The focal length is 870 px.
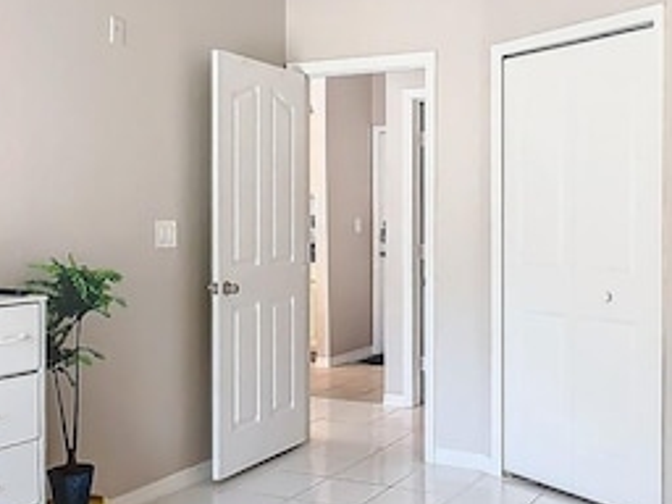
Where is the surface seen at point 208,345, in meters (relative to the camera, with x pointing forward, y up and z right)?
(4.37, -0.46, -0.61)

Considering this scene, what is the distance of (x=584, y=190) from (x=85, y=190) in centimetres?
212

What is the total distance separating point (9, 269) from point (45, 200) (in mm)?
311

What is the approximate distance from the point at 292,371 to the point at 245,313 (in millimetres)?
577

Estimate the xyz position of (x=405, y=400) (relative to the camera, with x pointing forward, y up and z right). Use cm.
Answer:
(603, -103, 50)

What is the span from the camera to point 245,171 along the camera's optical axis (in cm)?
435

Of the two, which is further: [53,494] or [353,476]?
[353,476]

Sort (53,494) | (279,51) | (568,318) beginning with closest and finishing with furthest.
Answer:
(53,494)
(568,318)
(279,51)

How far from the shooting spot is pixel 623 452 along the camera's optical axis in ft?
12.0

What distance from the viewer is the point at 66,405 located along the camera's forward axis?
361 cm

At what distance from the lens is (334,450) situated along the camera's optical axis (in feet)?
16.0

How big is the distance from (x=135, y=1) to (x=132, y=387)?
1.68 metres

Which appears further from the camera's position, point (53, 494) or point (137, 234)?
point (137, 234)

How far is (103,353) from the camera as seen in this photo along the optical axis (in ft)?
12.4

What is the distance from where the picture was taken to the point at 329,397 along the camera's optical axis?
6.34 metres

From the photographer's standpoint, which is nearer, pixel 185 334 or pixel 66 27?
pixel 66 27

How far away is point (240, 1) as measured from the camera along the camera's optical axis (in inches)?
179

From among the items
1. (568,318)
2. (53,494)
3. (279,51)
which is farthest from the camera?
(279,51)

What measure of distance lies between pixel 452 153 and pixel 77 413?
215cm

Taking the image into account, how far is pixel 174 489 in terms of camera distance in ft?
13.6

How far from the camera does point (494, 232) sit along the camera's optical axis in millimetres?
4213

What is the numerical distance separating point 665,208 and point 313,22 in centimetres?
229

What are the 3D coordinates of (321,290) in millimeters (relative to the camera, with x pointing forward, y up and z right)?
(7454, -322, -101)
